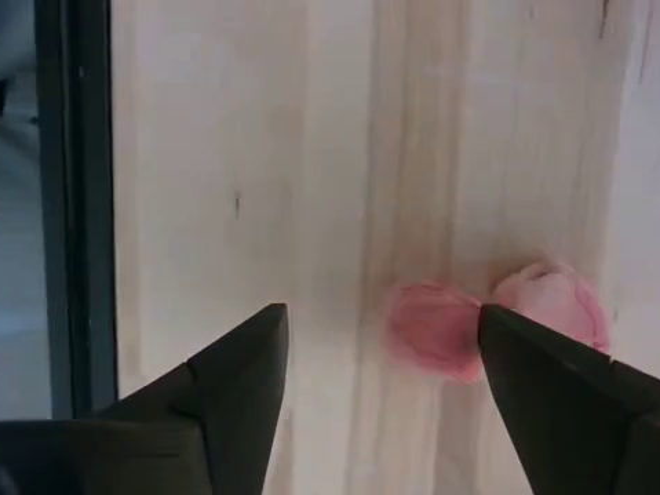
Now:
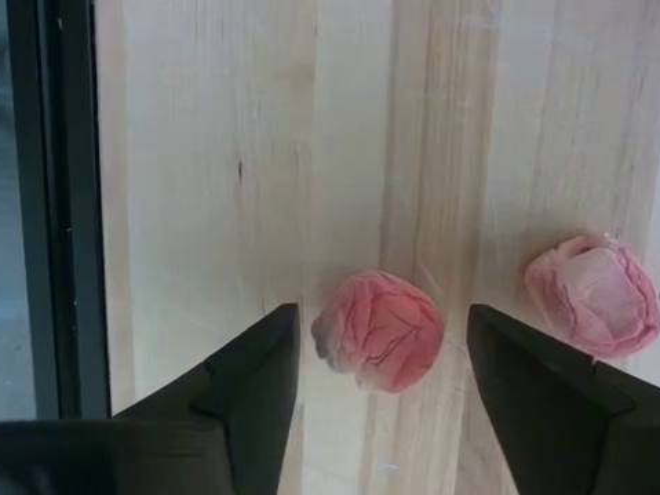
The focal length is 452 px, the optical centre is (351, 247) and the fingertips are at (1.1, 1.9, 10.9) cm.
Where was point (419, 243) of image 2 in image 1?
[397, 261]
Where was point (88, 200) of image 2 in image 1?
[103, 228]
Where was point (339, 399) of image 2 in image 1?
[327, 407]
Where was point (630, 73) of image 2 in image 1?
[581, 118]
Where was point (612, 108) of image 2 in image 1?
[566, 149]
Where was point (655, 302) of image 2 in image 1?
[603, 323]
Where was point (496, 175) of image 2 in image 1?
[465, 207]
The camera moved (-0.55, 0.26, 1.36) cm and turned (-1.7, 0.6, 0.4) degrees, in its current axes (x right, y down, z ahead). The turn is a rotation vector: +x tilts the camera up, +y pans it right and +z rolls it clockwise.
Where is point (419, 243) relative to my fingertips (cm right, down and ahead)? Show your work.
Same point in image 1: (397, 261)
Lens distortion: small
Without the rotation = (397, 261) rotated by (1.7, -0.6, -0.4) degrees = (392, 247)
Parallax in x = 392 - 419 = -27 px
Pixels from centre = 392 - 351 = 41 px
Depth = (focal length * move right - pixels from centre * move ahead) / parallax = (452 * (-0.55) - 41 * 1.36) / (-27) = (-248.6 - 55.76) / (-27) = -304.36 / (-27) = 11.3 cm
Right of the camera = (x - centre x) * depth / focal length = (419 - 351) * 11.3 / 452 = 1.7 cm
Down from the camera = (y - centre y) * depth / focal length = (243 - 247) * 11.3 / 452 = -0.1 cm
Offset = (right, down, depth) - fingertips = (1.7, -0.1, 11.3) - (1.1, 1.9, 10.9) = (0.6, -2.0, 0.4) cm
Would the fingertips close on that exact spot? maybe
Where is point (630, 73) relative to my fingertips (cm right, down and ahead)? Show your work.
Same point in image 1: (581, 118)
Lens distortion: small
Without the rotation = (581, 118) rotated by (1.7, -0.6, -0.4) degrees = (576, 102)
Parallax in x = 576 - 630 = -54 px
Pixels from centre = 576 - 351 = 225 px
Depth = (focal length * move right - pixels from centre * move ahead) / parallax = (452 * (-0.55) - 225 * 1.36) / (-54) = (-248.6 - 306) / (-54) = -554.6 / (-54) = 10.3 cm
Right of the camera = (x - centre x) * depth / focal length = (630 - 351) * 10.3 / 452 = 6.4 cm
Down from the camera = (y - centre y) * depth / focal length = (73 - 247) * 10.3 / 452 = -4.0 cm
Offset = (right, down, depth) - fingertips = (6.4, -4.0, 10.3) - (1.1, 1.9, 10.9) = (5.3, -5.9, -0.6) cm
Would the fingertips close on that exact spot? no
